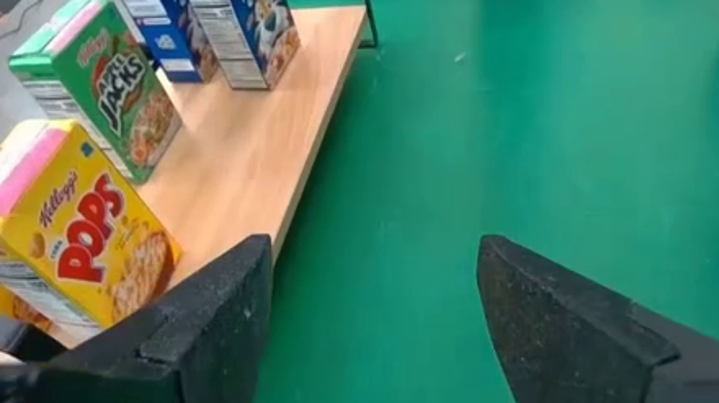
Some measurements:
Taken left-right from the claw, the green box seen at <82, 53> is located 17 cm to the left.
Along where the gripper points, the separation between its tips and the green box seen at <82, 53> is 26 cm.
